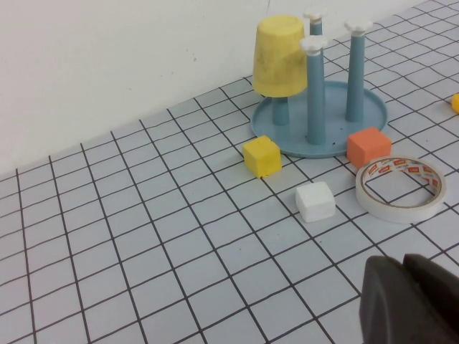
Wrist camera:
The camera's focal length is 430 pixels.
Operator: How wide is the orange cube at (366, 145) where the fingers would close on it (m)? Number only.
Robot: 0.050
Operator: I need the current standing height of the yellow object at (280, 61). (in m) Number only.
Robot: 0.149
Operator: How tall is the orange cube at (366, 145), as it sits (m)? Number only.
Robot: 0.036
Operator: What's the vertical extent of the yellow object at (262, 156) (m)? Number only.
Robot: 0.037
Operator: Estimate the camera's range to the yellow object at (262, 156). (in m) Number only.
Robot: 0.525
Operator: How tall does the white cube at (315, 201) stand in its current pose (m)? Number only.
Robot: 0.030
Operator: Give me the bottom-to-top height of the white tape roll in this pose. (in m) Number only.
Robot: 0.018
